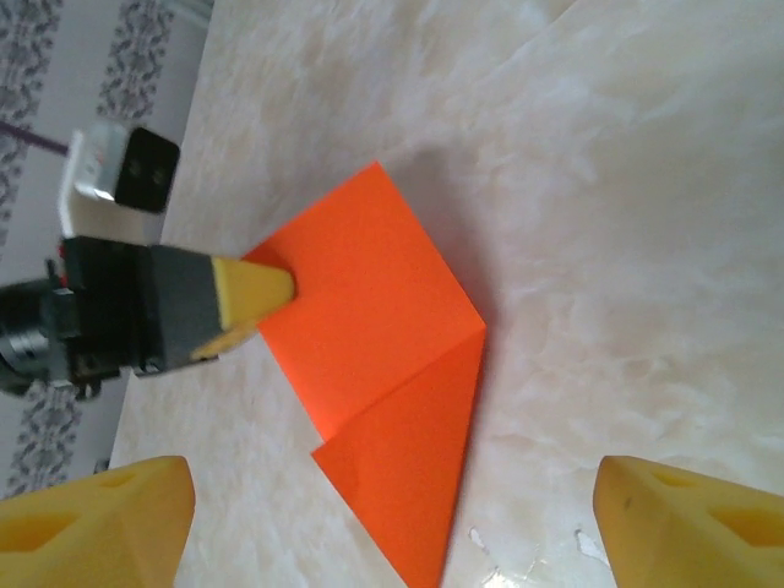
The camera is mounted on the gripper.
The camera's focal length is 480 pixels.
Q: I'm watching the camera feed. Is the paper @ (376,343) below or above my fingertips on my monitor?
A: above
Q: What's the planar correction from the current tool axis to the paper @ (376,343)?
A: 0.7 cm to the left / 4.6 cm down
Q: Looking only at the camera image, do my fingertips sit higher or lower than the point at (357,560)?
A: higher
